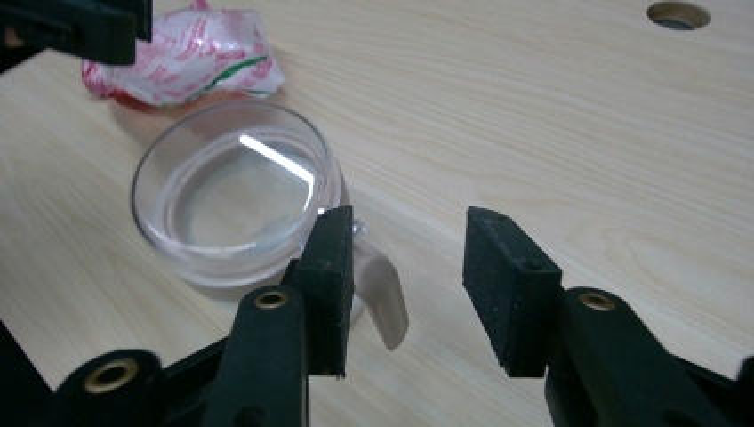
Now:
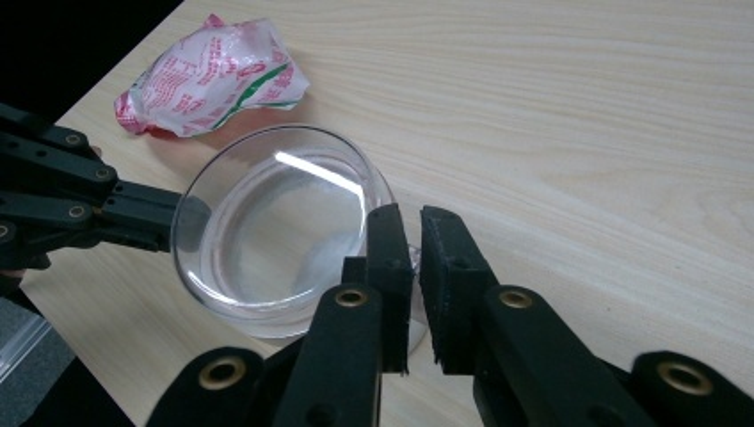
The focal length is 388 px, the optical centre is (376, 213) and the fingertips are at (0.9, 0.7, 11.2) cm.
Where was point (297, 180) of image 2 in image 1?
[255, 162]
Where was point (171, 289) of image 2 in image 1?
[110, 251]
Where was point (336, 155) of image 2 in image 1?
[299, 144]
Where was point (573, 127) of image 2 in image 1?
[514, 158]
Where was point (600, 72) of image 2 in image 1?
[543, 116]
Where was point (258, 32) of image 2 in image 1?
[244, 22]
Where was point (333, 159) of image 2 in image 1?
[295, 147]
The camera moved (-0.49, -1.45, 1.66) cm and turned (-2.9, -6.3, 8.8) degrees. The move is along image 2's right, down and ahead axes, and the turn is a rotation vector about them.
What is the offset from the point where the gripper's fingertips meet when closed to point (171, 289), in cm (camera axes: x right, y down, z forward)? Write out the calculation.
Same point in image 1: (110, 251)
Lens distortion: small
Corrected for the turn = (110, 251) rotated by (2.9, 6.3, -8.8) degrees = (176, 264)
Parallax in y = 264 - 289 = -25 px
Pixels from centre = 264 - 213 = 51 px
Depth = (focal length * move down - pixels from centre * move ahead) / parallax = (388 * (-1.45) - 51 * 1.66) / (-25) = (-562.6 - 84.66) / (-25) = -647.26 / (-25) = 25.9 cm
Right of the camera = (x - centre x) * depth / focal length = (171 - 376) * 25.9 / 388 = -13.7 cm
Down from the camera = (y - centre y) * depth / focal length = (289 - 213) * 25.9 / 388 = 5.1 cm
Offset = (right, down, depth) - fingertips = (-13.7, 5.1, 25.9) - (0.9, 0.7, 11.2) = (-14.6, 4.4, 14.7) cm
Would closing now pinch that exact spot? no
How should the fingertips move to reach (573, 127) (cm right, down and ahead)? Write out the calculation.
Same point in image 1: (514, 158)
Lens distortion: small
Corrected for the turn = (514, 158) rotated by (2.9, 6.3, -8.8) degrees = (553, 110)
Parallax in x = 553 - 573 = -20 px
Pixels from centre = 553 - 376 = 177 px
Depth = (focal length * move right - pixels from centre * move ahead) / parallax = (388 * (-0.49) - 177 * 1.66) / (-20) = (-190.12 - 293.82) / (-20) = -483.94 / (-20) = 24.2 cm
Right of the camera = (x - centre x) * depth / focal length = (573 - 376) * 24.2 / 388 = 12.3 cm
Down from the camera = (y - centre y) * depth / focal length = (127 - 213) * 24.2 / 388 = -5.4 cm
Offset = (right, down, depth) - fingertips = (12.3, -5.4, 24.2) - (0.9, 0.7, 11.2) = (11.4, -6.1, 13.0) cm
Would closing now pinch that exact spot? no
